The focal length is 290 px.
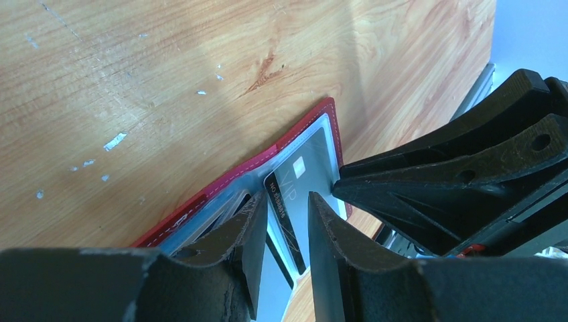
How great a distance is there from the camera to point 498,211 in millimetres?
143

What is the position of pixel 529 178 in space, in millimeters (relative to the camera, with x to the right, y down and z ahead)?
(108, 6, 128)

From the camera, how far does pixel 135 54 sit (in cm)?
9.9

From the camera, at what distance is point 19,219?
0.09m

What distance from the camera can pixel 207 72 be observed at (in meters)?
0.12

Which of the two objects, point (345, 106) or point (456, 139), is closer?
point (456, 139)

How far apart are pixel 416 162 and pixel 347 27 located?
9.6 centimetres

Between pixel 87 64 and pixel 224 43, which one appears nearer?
pixel 87 64

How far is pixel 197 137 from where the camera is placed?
123 mm

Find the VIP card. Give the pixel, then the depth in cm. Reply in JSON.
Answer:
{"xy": [301, 178], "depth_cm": 17.5}

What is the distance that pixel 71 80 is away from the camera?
88 mm

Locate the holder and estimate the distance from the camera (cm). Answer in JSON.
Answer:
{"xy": [294, 137], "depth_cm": 16.5}

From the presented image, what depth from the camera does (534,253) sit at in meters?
0.15

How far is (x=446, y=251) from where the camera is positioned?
0.17 metres

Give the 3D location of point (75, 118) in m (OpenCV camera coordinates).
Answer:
(-0.068, -0.014, 0.090)

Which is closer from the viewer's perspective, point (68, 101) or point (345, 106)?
point (68, 101)

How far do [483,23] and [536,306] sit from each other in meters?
0.53

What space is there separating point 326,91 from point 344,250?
0.13 metres
